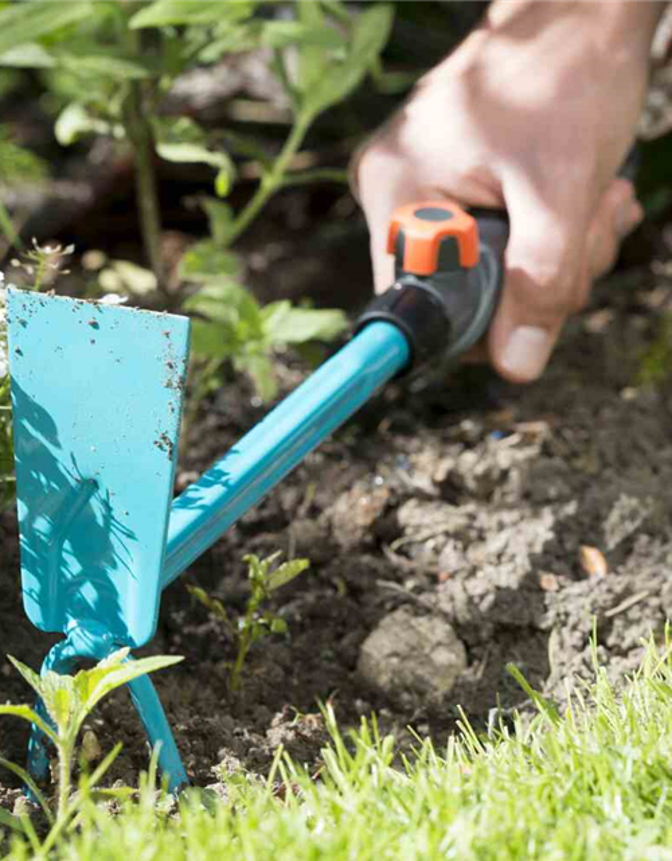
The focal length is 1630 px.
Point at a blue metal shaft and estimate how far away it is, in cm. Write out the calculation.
Position in the image: (280, 443)
Endpoints: (161, 577), (398, 330)
Size in pixels = sqrt((398 - 161)^2 + (577 - 330)^2) = 342 px
Actual size ≈ 10.2 cm
Distance from the camera = focal length * actual size / size in pixels = 1630 * 10.2 / 342 = 48.6 cm
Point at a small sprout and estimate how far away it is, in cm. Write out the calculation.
Position in the image: (253, 610)
Endpoints: (229, 686), (278, 553)
Size in pixels = sqrt((278 - 229)^2 + (686 - 553)^2) = 142 px
Actual size ≈ 4.4 cm
Distance from the camera = focal length * actual size / size in pixels = 1630 * 4.4 / 142 = 50.5 cm
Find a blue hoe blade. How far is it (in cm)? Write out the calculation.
Position in the image: (94, 459)
Endpoints: (92, 303), (116, 642)
Size in pixels = sqrt((116 - 92)^2 + (642 - 303)^2) = 340 px
Actual size ≈ 9.3 cm
Distance from the camera = focal length * actual size / size in pixels = 1630 * 9.3 / 340 = 44.6 cm
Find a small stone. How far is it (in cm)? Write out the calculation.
Position in the image: (413, 657)
Endpoints: (360, 651), (465, 662)
Size in pixels = sqrt((465 - 360)^2 + (662 - 651)^2) = 106 px
Actual size ≈ 3.3 cm
Distance from the camera = focal length * actual size / size in pixels = 1630 * 3.3 / 106 = 50.7 cm
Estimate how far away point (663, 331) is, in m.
0.68
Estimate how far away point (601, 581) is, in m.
0.53
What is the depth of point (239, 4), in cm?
56.7
